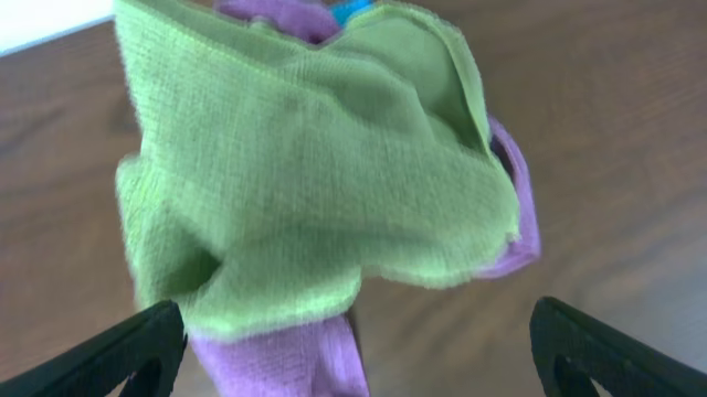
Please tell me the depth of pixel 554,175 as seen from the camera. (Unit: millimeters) Measured from the camera, pixel 554,175 is 271 millimeters away.
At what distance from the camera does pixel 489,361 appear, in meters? Pixel 489,361 appears at a camera distance of 0.250 meters.
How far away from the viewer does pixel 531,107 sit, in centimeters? Looking through the camera, pixel 531,107 is about 28.0 centimeters away.
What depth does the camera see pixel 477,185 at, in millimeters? The range from the camera to pixel 477,185 is 163 millimeters.
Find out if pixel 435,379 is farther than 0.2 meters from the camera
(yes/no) Yes.
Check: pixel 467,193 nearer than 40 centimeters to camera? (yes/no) Yes.
